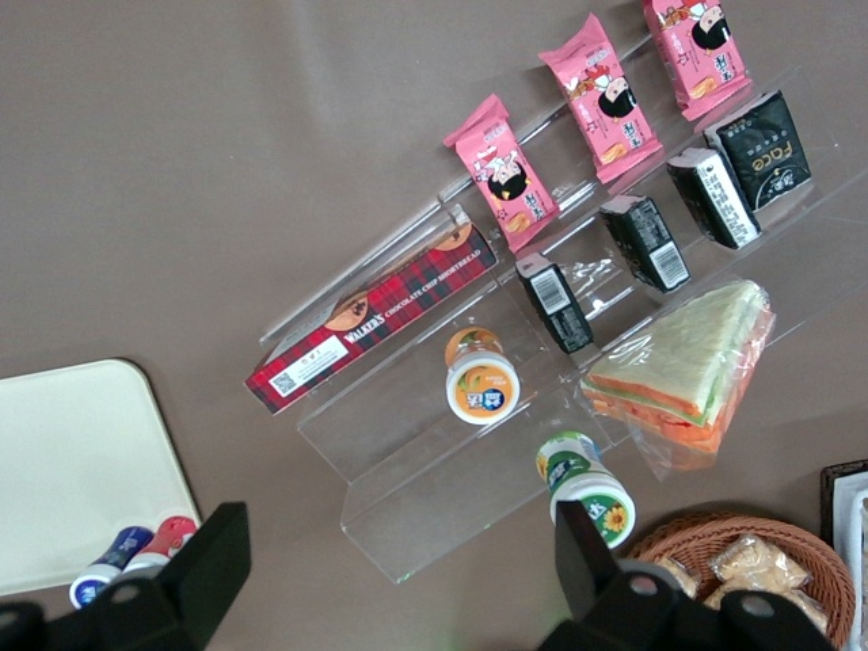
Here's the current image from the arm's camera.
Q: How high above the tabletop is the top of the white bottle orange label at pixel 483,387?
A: It reaches 6.8 inches.
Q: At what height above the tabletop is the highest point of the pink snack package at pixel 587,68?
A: It reaches 2.7 inches.
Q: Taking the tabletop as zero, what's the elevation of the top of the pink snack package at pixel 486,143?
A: Its top is 2.7 inches up.
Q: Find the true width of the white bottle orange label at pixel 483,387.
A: Probably around 1.9 inches.
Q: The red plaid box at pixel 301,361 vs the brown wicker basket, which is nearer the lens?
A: The nearer one is the red plaid box.
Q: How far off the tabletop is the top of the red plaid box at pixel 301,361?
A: Its top is 4.5 inches up.
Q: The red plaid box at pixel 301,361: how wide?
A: Close to 1.8 inches.
